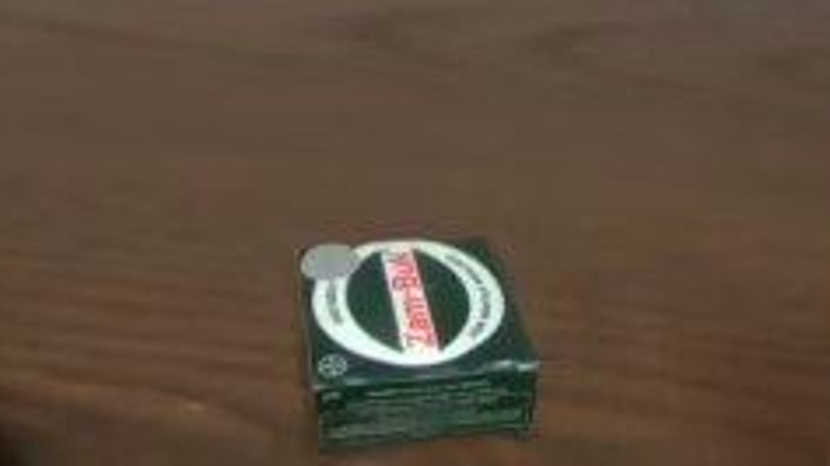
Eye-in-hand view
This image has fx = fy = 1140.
The range from the camera to the small green box is 31.9 cm.
From the image, the width of the small green box is estimated at 6.2 cm.
